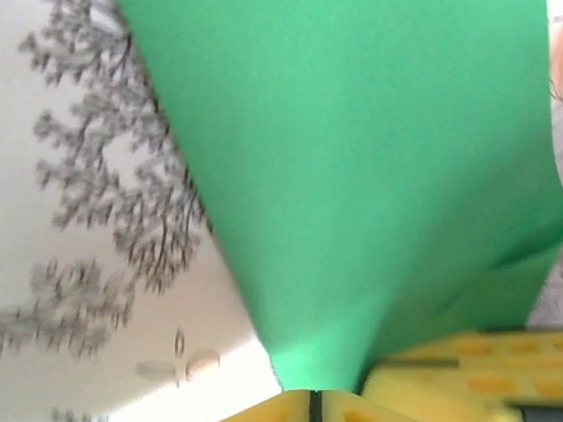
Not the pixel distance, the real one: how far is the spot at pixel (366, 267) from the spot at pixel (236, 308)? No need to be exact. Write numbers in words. thirty-one millimetres
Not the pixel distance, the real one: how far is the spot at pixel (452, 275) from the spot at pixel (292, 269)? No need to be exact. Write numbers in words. forty-eight millimetres
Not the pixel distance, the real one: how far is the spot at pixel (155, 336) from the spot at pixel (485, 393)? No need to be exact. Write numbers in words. sixty-seven millimetres
